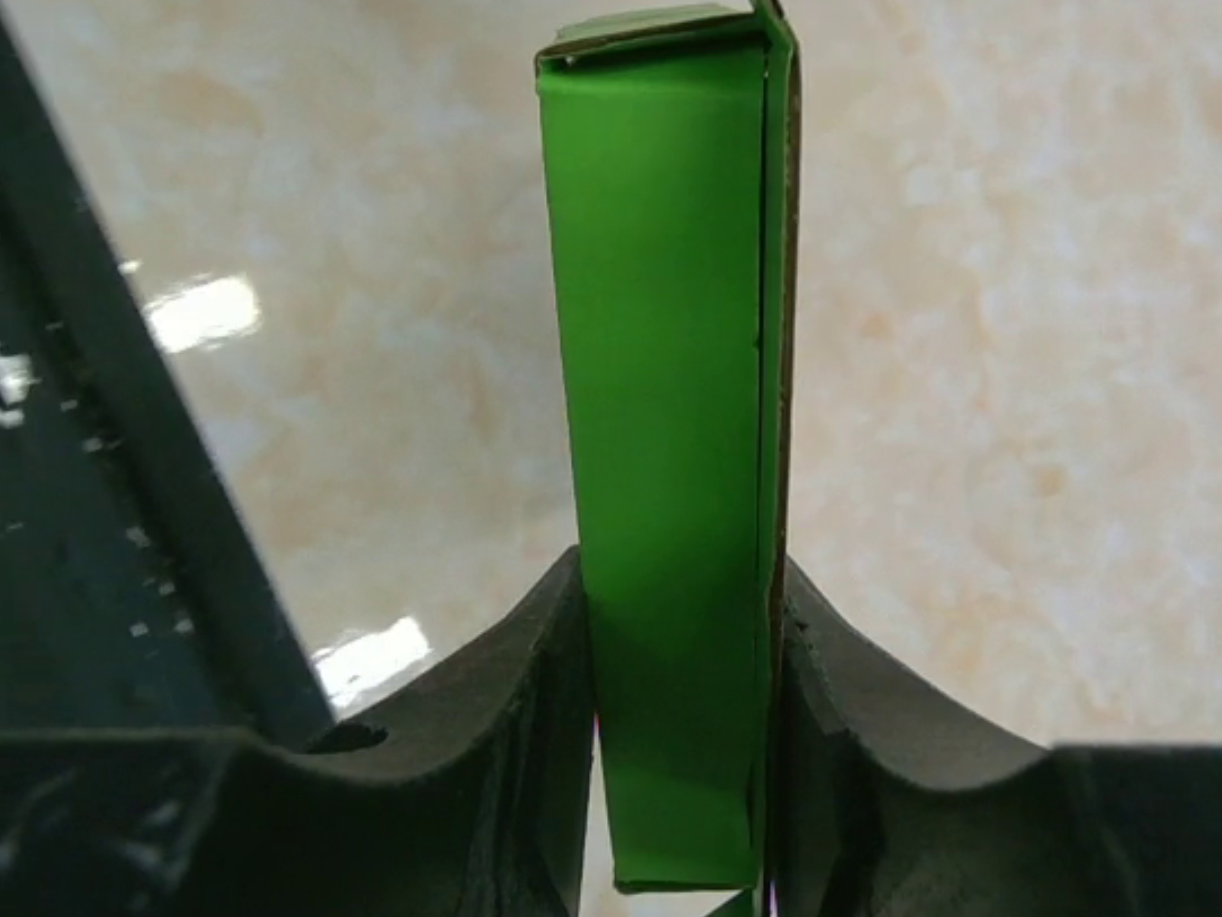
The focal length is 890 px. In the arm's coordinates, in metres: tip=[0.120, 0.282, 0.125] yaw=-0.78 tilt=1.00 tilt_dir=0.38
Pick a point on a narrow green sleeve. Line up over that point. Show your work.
Narrow green sleeve: at (662, 461)
Going straight down, the gripper lands at: (467, 519)
Gap right in the picture ≈ -0.024 m (measured parallel to the ground, though from here the point appears right of the landing spot)
Gap up in the picture ≈ 0.017 m
Picture right, in the arm's axes = (cos(yaw), sin(yaw)) = (cos(-0.78), sin(-0.78)) = (0.711, -0.703)
Picture up, in the arm's axes = (-sin(yaw), cos(yaw)) = (0.703, 0.711)
Move = gap right × picture right + gap up × picture up = -0.024 × (0.711, -0.703) + 0.017 × (0.703, 0.711) = (-0.005, 0.029) m
Goal = tip + move = (0.120, 0.282) + (-0.005, 0.029) = (0.115, 0.311) m
Distance to move = √((-0.005)² + 0.029²) = 0.029 m
Lined up before the move (within 0.02 m)? 0.029 ≥ 0.02, so no
